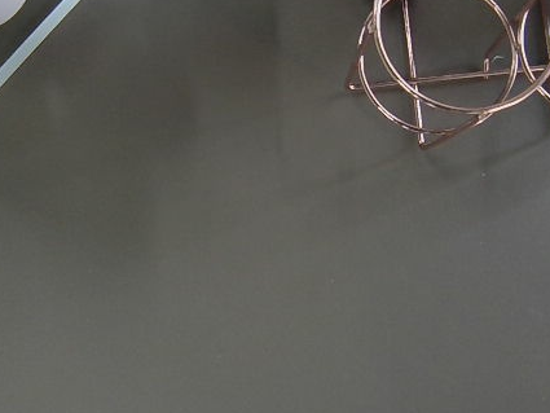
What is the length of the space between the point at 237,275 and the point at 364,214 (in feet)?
0.299

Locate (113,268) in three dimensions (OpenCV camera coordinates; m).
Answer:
(-0.106, 0.041, 0.391)

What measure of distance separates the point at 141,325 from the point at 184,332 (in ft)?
0.093

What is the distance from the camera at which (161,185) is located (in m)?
0.393

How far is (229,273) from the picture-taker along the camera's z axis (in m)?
0.390

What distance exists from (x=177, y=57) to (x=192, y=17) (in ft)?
0.093

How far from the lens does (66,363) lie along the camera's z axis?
1.272 feet

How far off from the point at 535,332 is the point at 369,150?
0.510 ft

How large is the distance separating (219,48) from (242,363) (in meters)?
0.206

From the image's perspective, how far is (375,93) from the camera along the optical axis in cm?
39.5

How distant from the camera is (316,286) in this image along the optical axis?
1.279 feet

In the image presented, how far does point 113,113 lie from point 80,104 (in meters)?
0.023

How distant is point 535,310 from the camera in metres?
0.389

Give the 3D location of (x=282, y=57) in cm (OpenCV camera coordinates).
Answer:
(0.5, -9.8, 39.6)

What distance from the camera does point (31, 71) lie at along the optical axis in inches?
15.60

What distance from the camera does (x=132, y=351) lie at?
1.273ft

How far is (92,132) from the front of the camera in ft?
1.294

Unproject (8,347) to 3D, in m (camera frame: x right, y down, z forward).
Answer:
(-0.174, 0.092, 0.388)
